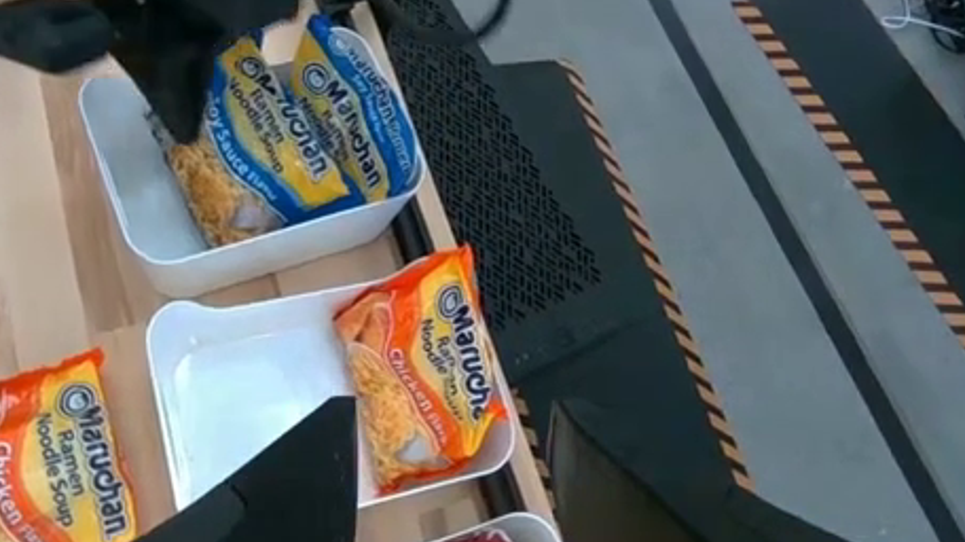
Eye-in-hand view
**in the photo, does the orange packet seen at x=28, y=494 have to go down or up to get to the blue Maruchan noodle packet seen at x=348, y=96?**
up

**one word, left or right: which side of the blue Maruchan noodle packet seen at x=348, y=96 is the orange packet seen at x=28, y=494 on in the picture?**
left

